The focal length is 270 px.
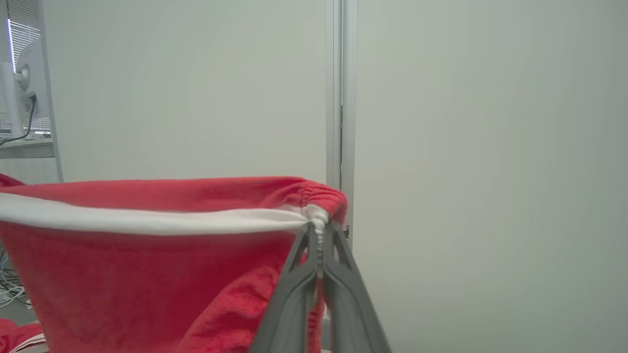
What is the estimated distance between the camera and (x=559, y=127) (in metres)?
0.54

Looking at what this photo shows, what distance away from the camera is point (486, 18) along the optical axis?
570mm

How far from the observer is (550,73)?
1.776 feet

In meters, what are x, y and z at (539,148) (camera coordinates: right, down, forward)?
(0.465, -0.058, 0.553)

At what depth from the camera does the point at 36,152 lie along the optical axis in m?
1.21

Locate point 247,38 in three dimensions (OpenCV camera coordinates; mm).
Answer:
(-168, -345, 716)

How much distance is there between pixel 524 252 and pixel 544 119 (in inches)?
11.08

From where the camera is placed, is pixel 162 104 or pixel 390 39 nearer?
pixel 390 39

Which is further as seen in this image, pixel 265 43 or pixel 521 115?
pixel 265 43

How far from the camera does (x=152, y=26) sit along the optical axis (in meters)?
0.79

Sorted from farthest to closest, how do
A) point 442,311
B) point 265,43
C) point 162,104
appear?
point 162,104
point 265,43
point 442,311

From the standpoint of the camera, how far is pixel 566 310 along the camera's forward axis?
0.55m

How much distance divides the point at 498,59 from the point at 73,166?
1.28 metres

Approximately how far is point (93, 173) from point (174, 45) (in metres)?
0.51

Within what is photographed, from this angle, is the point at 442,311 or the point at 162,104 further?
the point at 162,104

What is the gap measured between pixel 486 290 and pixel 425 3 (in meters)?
0.65

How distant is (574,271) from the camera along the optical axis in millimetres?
539

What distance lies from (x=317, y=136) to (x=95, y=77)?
74.0 centimetres

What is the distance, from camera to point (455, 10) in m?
0.58

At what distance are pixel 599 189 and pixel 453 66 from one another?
1.269ft

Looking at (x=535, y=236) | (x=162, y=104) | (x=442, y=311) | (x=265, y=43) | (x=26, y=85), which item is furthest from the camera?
(x=26, y=85)

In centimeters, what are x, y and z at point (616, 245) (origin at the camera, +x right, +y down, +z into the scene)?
(62.1, 13.8, 51.4)

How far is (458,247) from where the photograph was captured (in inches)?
23.94
